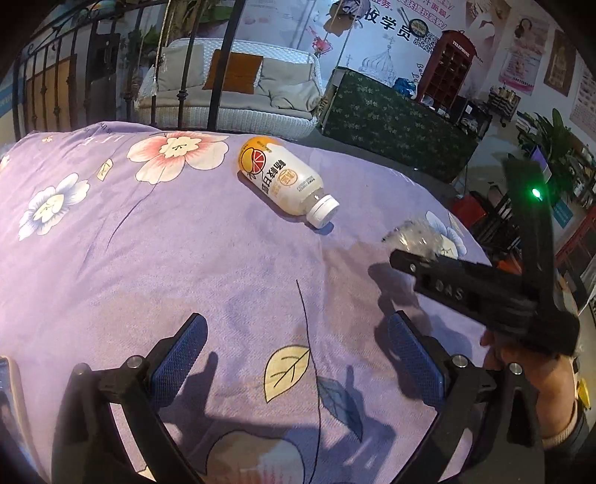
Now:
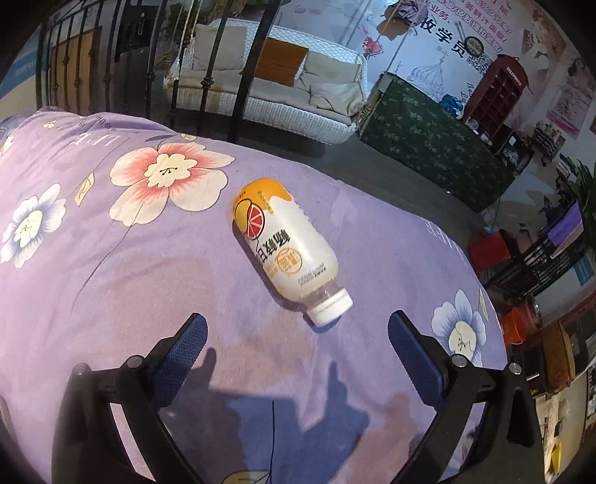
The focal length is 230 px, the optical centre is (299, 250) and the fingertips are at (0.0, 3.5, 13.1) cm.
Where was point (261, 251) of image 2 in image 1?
[266, 178]
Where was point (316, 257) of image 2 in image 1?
[307, 173]
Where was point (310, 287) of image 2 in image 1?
[306, 192]
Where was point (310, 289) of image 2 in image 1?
[306, 194]
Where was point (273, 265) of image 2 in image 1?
[277, 184]
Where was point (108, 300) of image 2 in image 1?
[147, 226]
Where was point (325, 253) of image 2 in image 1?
[312, 171]
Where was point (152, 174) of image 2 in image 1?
[166, 150]
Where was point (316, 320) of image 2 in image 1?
[315, 220]
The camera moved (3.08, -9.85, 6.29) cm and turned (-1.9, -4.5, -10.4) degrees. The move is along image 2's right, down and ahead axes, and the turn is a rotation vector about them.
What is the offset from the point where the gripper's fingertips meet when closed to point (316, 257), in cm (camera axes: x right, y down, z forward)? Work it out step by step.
Match in image 1: (307, 173)
Lens distortion: small
With the camera's turn undone = (307, 173) rotated by (1.9, 4.5, 10.4) degrees = (340, 168)
Disparity in y = 168 - 257 = -89 px
Pixels from centre = 168 - 250 = -82 px
Depth = (focal length * move down - pixels from centre * move ahead) / disparity = (230 * (-9.85) - (-82) * 6.29) / (-89) = (-2265.5 - (-515.78)) / (-89) = -1749.72 / (-89) = 19.7 cm
Right of the camera = (x - centre x) * depth / focal length = (316 - 299) * 19.7 / 230 = 1.5 cm
Down from the camera = (y - centre y) * depth / focal length = (257 - 250) * 19.7 / 230 = 0.6 cm
Offset = (right, down, depth) - fingertips = (1.5, 0.6, 19.7) - (0.0, 3.5, 13.1) = (1.5, -2.9, 6.6) cm
Would the fingertips close on that exact spot? no
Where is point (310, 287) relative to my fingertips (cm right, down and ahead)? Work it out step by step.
Match in image 1: (306, 192)
Lens distortion: small
With the camera's turn undone = (306, 192) rotated by (1.9, 4.5, 10.4) degrees = (335, 187)
Disparity in y = 187 - 287 = -100 px
Pixels from centre = 187 - 250 = -63 px
Depth = (focal length * move down - pixels from centre * move ahead) / disparity = (230 * (-9.85) - (-63) * 6.29) / (-100) = (-2265.5 - (-396.27)) / (-100) = -1869.23 / (-100) = 18.7 cm
Right of the camera = (x - centre x) * depth / focal length = (310 - 299) * 18.7 / 230 = 0.9 cm
Down from the camera = (y - centre y) * depth / focal length = (287 - 250) * 18.7 / 230 = 3.0 cm
Offset = (right, down, depth) - fingertips = (0.9, 3.0, 18.7) - (0.0, 3.5, 13.1) = (0.9, -0.5, 5.6) cm
Would the fingertips close on that exact spot? no
